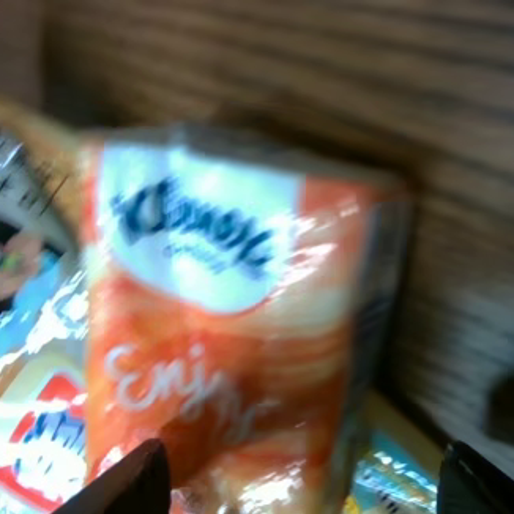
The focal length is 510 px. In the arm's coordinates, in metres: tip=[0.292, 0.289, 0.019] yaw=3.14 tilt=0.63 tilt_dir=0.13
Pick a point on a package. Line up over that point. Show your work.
Package: at (245, 234)
Where the gripper would land: (300, 469)
Gap right in the image ≈ -0.012 m
Gap up in the image ≈ 0.044 m
Image right, in the arm's axes = (cos(yaw), sin(yaw)) = (cos(3.14), sin(3.14)) = (-1.000, 0.002)
Image up, in the arm's axes = (-sin(yaw), cos(yaw)) = (-0.002, -1.000)
Move = gap right · image right + gap up · image up = -0.012 · (-1.000, 0.002) + 0.044 · (-0.002, -1.000) = (0.012, -0.044) m
Goal = tip + move = (0.292, 0.289) + (0.012, -0.044) = (0.304, 0.245) m
Length of the move = √(0.012² + (-0.044)²) = 0.046 m
Lined up to begin with (within 0.02 m)? 0.046 ≥ 0.02, so no
